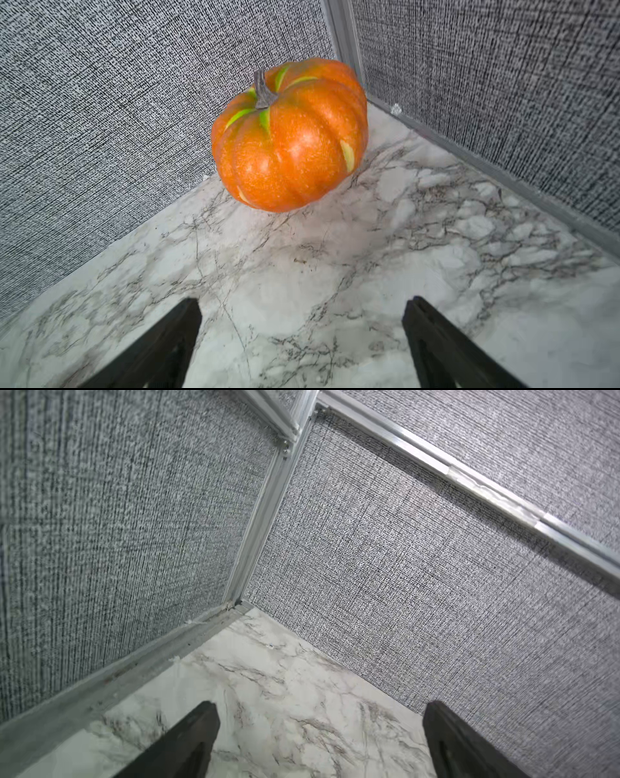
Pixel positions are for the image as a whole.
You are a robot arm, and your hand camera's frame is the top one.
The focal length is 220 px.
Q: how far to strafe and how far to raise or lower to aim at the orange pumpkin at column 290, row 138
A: Left by 14 millimeters / up by 33 millimeters.
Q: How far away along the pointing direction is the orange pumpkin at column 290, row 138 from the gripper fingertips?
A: Approximately 153 millimeters.
